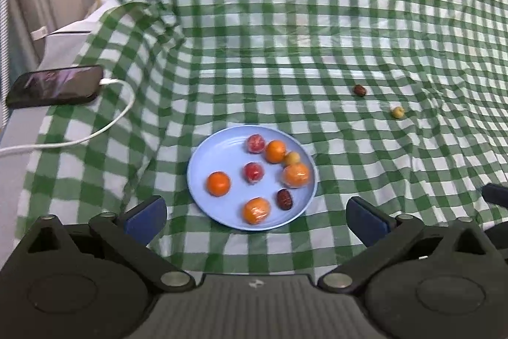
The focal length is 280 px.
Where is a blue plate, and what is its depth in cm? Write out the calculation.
Pixel: (224, 152)
Edge pixels: (188, 166), (316, 189)
Apparent span = √((316 − 188)² + (189 − 166)²) = 130 px
Actual span ≈ 20.4 cm
Distance from the camera = focal length × actual span / apparent span = 280 × 20.4 / 130 = 43.9 cm
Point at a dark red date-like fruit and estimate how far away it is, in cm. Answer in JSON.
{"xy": [283, 197], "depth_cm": 40.6}
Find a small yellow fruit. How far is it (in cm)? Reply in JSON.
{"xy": [292, 157], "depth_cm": 45.1}
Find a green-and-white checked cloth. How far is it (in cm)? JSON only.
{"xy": [263, 3], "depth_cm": 65.7}
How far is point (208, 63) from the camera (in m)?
0.66
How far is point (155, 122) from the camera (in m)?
0.47
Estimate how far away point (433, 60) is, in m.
0.69
